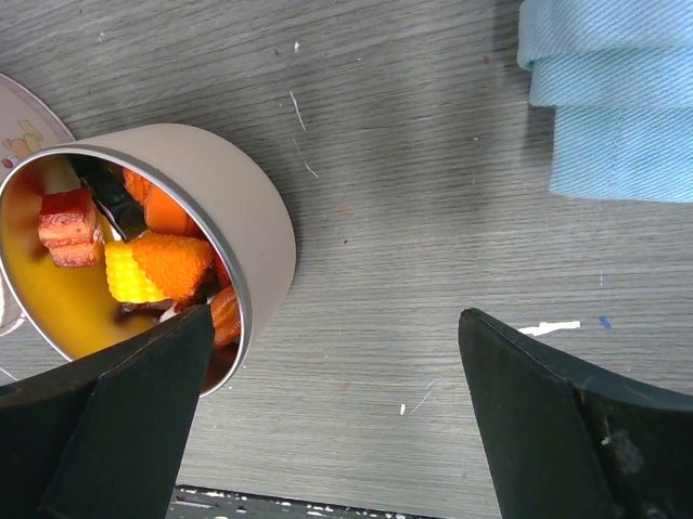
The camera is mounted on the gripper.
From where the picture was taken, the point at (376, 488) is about 11.1 inches away.
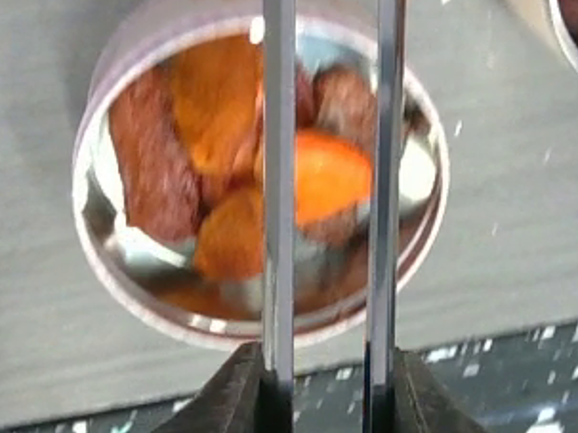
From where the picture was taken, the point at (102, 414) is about 15.6 inches away.
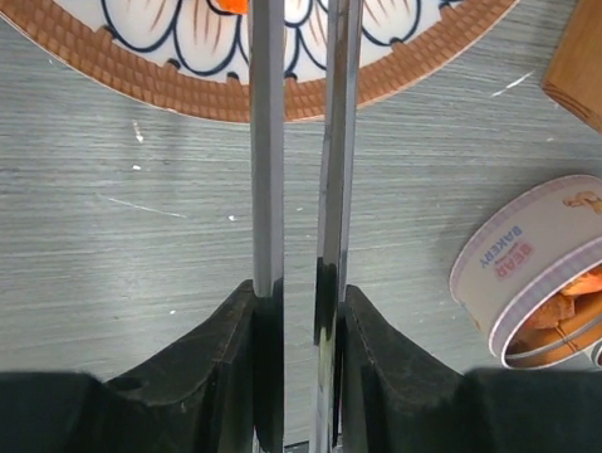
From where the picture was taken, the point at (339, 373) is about 4.6 inches away.
